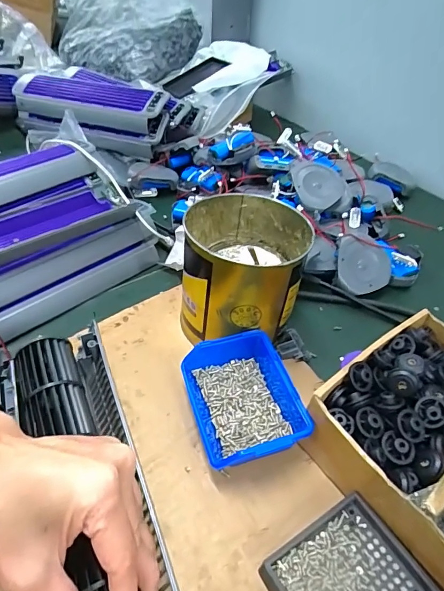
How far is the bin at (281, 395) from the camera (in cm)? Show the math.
Opposite edges: (227, 336), (265, 456)
Real size ≈ 11.0 cm
Size in pixels = √((265 - 227)² + (456 - 336)²) = 126 px
Focal length ≈ 400 px
Distance from the camera = focal length × real size / size in pixels = 400 × 11.0 / 126 = 34.9 cm
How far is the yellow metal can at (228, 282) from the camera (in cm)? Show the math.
Opposite edges: (233, 192), (233, 334)
Real size ≈ 14.7 cm
Size in pixels = 334 - 192 = 142 px
Distance from the camera = focal length × real size / size in pixels = 400 × 14.7 / 142 = 41.4 cm
